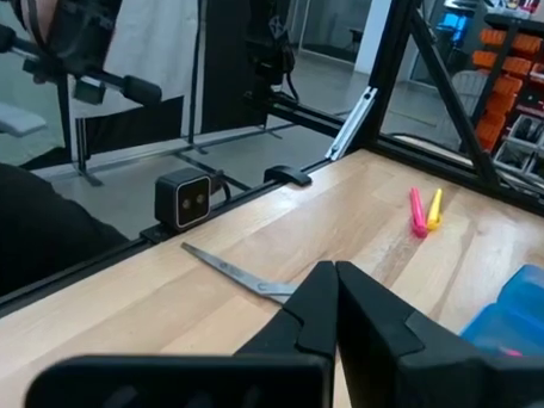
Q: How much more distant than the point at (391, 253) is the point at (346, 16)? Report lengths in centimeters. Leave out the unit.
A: 369.7
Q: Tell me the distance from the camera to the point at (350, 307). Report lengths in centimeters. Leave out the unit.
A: 7.9
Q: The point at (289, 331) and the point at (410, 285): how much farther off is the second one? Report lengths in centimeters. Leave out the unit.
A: 28.1
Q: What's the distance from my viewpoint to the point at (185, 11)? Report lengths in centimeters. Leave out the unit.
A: 203.4
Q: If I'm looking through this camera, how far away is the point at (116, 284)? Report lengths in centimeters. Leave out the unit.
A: 29.0
